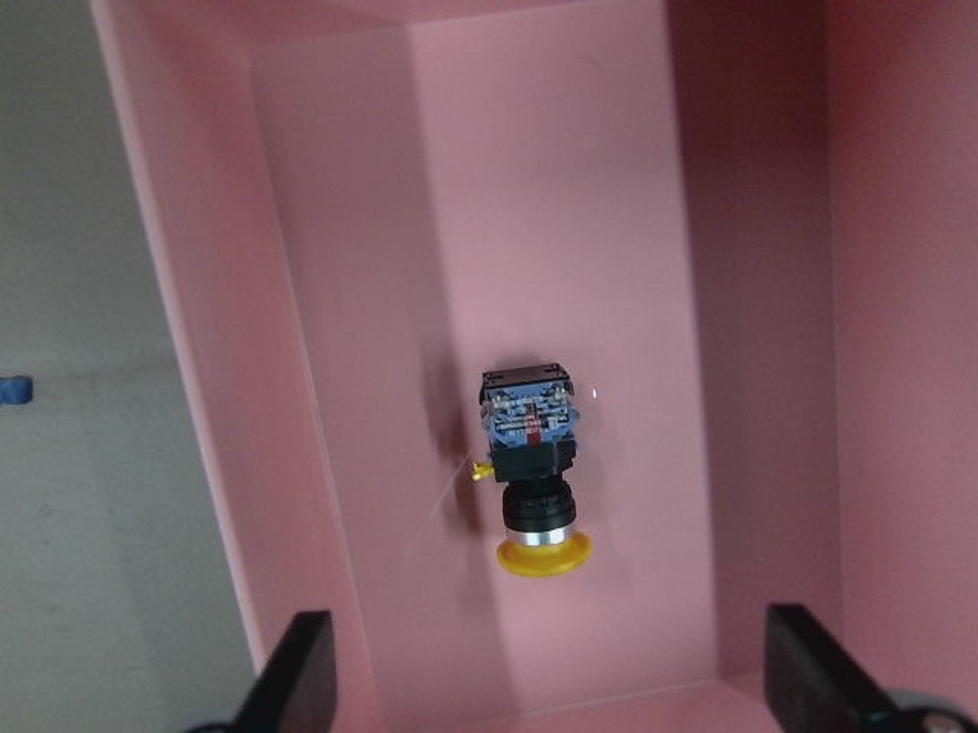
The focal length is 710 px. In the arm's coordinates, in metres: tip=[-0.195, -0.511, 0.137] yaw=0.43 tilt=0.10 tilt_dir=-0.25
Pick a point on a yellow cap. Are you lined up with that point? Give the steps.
Yellow cap: at (541, 561)
Where the gripper would land: (503, 476)
Gap right in the picture ~ 0.014 m
Gap up in the picture ~ -0.034 m
Picture right, in the arm's axes = (cos(yaw), sin(yaw)) = (cos(0.43), sin(0.43)) = (0.909, 0.417)
Picture up, in the arm's axes = (-sin(yaw), cos(yaw)) = (-0.417, 0.909)
Move = gap right * picture right + gap up * picture up = 0.014 * (0.909, 0.417) + (-0.034) * (-0.417, 0.909) = (0.027, -0.025) m
Goal = tip + move = (-0.195, -0.511) + (0.027, -0.025) = (-0.168, -0.536) m
Distance to move = sqrt(0.027**2 + (-0.025)**2) = 0.037 m
Lined up (within 0.02 m)? 0.037 >= 0.02, so no
